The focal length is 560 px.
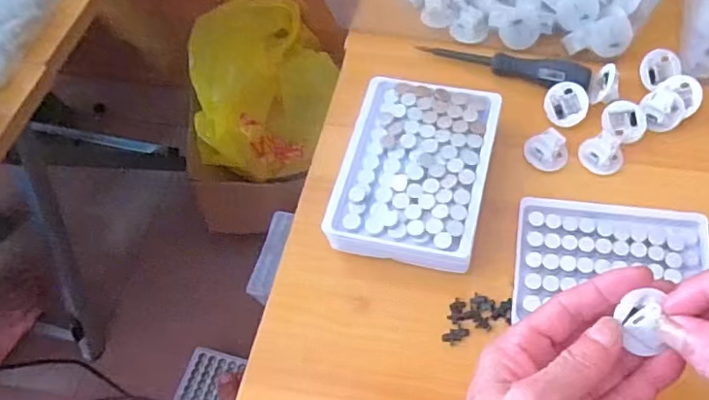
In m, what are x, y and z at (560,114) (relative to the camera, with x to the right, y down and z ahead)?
(0.155, -0.065, 0.405)

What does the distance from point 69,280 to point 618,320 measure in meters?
0.77

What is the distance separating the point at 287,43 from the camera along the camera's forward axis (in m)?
0.83

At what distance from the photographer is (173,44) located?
957 millimetres

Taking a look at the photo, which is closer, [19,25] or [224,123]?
[19,25]

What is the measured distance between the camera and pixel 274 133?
85.7 centimetres

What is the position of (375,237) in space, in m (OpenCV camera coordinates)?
(0.015, 0.024, 0.360)

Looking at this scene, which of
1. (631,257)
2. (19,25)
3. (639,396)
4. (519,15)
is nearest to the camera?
(639,396)

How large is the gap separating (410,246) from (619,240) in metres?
0.14

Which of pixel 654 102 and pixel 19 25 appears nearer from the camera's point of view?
pixel 654 102

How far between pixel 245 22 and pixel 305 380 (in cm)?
57.0

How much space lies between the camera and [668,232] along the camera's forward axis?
35.2cm

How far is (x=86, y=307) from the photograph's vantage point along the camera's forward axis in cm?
87.2

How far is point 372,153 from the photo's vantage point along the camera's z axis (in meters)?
0.39

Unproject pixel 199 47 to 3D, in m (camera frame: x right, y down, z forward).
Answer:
(-0.199, -0.201, 0.785)

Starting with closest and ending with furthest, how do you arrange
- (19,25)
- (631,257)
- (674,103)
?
(631,257) < (674,103) < (19,25)

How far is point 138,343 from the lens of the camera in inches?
37.90

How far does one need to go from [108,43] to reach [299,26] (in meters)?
0.35

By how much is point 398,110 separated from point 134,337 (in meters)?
0.74

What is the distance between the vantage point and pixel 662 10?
0.45m

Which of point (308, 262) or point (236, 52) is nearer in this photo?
point (308, 262)

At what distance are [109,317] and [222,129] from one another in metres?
0.35

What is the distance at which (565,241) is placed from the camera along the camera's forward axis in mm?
361
